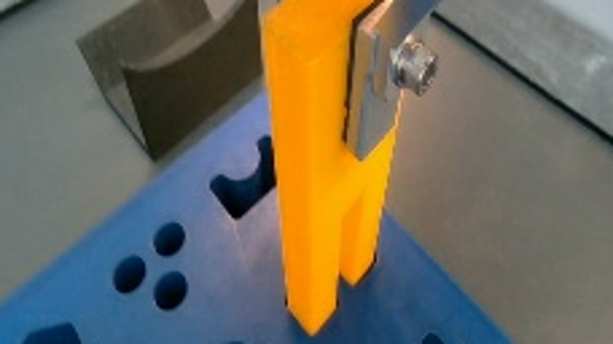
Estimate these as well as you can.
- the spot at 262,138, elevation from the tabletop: 5 cm
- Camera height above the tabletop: 26 cm
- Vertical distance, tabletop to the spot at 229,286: 5 cm
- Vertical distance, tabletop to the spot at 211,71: 3 cm
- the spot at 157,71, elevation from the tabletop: 6 cm
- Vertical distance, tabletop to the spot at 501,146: 0 cm
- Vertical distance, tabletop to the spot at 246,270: 5 cm
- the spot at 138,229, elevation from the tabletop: 5 cm
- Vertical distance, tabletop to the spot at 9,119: 0 cm
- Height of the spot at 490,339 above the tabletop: 5 cm
